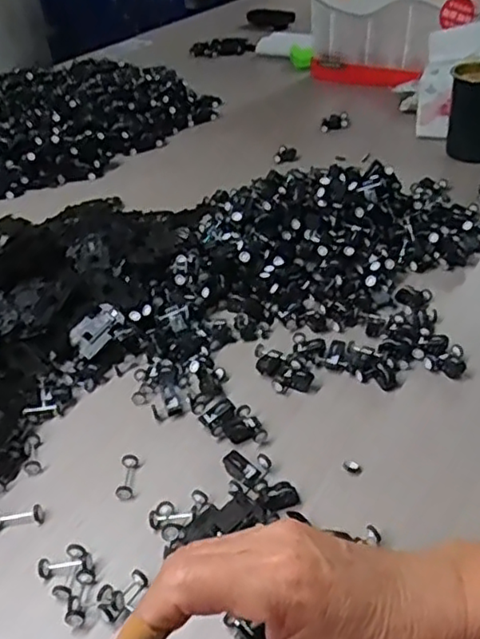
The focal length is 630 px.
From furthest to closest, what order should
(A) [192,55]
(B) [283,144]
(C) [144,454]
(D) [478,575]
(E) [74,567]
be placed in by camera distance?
(A) [192,55], (B) [283,144], (C) [144,454], (E) [74,567], (D) [478,575]

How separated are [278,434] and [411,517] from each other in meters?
0.109

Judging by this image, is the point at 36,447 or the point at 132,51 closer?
the point at 36,447

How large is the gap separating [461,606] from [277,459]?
0.608 feet

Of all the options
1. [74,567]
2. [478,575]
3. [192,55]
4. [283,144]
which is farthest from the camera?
[192,55]

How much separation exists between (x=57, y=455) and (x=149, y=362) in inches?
4.11

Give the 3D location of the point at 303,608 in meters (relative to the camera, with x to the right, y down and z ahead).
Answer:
(0.024, 0.110, 0.236)

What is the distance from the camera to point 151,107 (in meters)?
0.943

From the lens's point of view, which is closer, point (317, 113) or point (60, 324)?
point (60, 324)

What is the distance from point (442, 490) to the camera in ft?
1.306

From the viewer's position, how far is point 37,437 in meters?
0.464

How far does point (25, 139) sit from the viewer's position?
0.835m

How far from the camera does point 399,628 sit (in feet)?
0.802

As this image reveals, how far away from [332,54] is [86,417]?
2.639 ft

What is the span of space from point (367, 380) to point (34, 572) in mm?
263

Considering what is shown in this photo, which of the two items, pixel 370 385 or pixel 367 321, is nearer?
pixel 370 385

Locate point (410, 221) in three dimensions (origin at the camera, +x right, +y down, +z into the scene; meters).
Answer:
(0.164, -0.094, 0.601)

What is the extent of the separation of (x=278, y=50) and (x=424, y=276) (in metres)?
0.760

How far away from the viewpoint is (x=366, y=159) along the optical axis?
0.632 m

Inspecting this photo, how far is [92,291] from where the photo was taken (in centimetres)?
55.0

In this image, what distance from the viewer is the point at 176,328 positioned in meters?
0.530

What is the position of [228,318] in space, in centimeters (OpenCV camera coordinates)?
(-1.0, -0.1, 55.1)

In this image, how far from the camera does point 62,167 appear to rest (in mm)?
826
